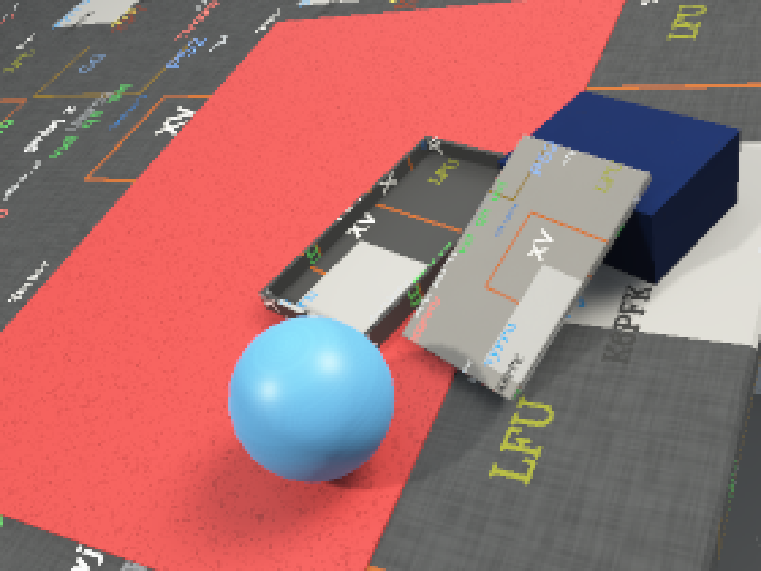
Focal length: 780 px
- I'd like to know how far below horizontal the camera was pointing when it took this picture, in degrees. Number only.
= 40
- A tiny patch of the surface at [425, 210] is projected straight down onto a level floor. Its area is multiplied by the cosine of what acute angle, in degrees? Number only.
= 0
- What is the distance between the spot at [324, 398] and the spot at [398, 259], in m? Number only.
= 0.12
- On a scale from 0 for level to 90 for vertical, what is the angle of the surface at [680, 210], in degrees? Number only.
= 89
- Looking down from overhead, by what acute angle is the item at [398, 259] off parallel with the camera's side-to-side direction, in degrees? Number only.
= 48
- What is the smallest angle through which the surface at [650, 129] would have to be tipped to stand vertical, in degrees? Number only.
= 90
